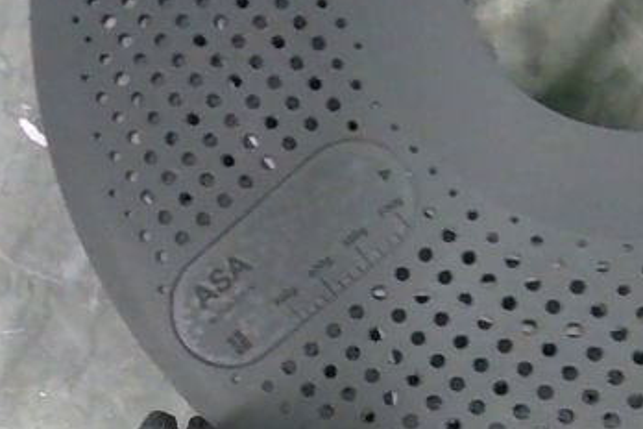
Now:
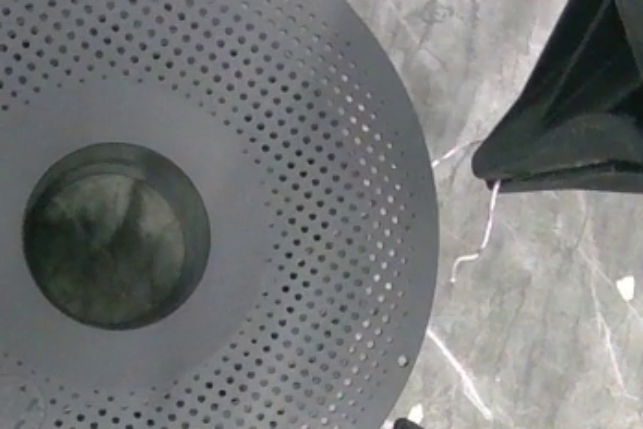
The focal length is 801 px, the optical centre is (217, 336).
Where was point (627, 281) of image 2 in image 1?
out of view
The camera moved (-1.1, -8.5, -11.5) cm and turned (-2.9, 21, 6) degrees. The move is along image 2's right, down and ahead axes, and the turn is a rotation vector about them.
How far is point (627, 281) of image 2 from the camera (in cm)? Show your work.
In image 1: out of view, so can't triangulate
Depth ≈ 33.5 cm
